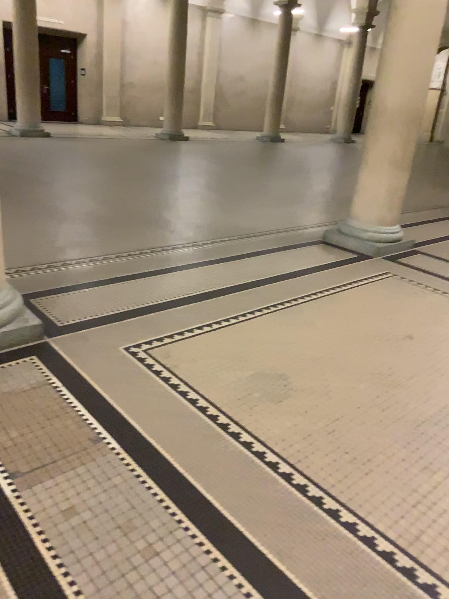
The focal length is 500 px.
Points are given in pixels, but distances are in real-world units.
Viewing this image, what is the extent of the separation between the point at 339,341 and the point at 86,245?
2.56m

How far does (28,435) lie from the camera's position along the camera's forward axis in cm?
214

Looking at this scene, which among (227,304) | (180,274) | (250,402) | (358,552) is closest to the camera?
(358,552)

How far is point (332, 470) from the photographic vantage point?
211cm

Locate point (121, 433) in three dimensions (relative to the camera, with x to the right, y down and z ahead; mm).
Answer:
(-455, 623, 2217)

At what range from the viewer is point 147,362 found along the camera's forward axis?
9.16 ft

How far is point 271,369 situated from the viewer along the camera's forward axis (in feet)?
9.37

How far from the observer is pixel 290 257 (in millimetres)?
4867

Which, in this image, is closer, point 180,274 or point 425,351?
point 425,351

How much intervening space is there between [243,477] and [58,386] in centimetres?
106

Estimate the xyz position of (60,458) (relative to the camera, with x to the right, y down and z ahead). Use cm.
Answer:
(-66, 67, 203)

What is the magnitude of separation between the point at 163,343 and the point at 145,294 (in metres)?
0.78

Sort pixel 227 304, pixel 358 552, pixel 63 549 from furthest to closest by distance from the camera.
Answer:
pixel 227 304 > pixel 358 552 > pixel 63 549

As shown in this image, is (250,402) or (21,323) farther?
(21,323)

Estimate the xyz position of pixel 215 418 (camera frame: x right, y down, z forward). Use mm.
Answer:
(-41, 603, 2385)

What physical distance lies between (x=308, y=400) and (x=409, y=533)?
2.84ft

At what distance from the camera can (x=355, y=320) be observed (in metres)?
3.59

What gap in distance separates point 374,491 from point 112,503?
3.41ft

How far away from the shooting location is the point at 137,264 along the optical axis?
4320mm

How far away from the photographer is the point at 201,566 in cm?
163

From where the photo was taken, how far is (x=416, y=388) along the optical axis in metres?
2.81

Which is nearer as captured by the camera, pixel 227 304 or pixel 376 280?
pixel 227 304

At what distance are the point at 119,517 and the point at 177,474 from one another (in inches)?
11.9
